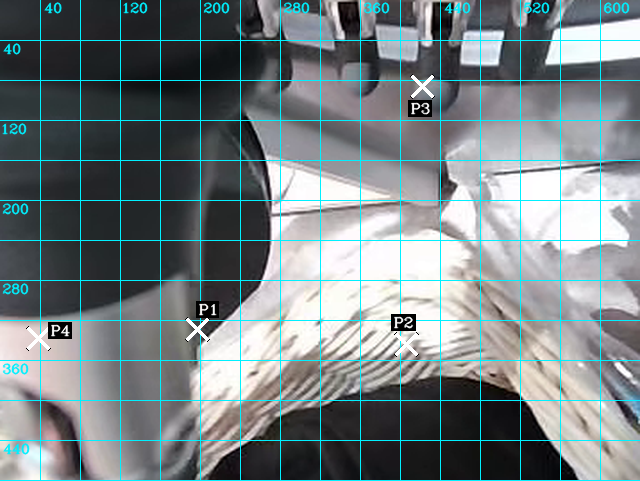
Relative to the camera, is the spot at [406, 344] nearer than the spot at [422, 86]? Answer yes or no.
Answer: No.
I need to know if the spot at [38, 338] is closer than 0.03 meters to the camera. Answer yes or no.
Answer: No.
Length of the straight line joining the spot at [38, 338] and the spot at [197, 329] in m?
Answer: 0.021 meters.
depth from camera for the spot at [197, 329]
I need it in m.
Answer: 0.081 meters.
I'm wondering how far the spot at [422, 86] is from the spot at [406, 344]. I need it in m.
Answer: 0.094 meters.
